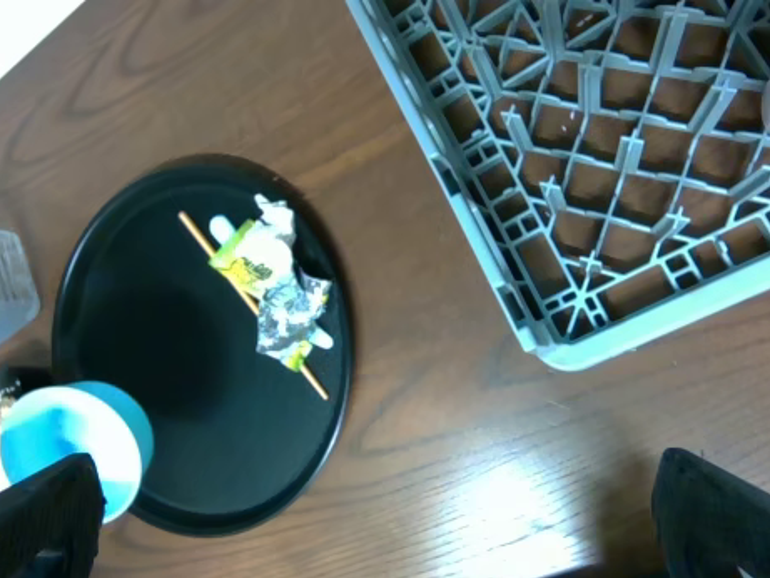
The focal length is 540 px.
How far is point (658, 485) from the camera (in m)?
0.10
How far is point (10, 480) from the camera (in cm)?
43.7
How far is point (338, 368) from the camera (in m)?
0.48
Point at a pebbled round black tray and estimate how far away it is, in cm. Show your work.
Position in the image: (154, 328)
Edge pixels: (123, 191), (295, 496)
Apparent span = √((295 - 123)² + (496 - 191)²) = 350 px
Physical span ≈ 35.5 cm
Distance from the camera = focal length × physical span / apparent span = 540 × 35.5 / 350 = 54.8 cm
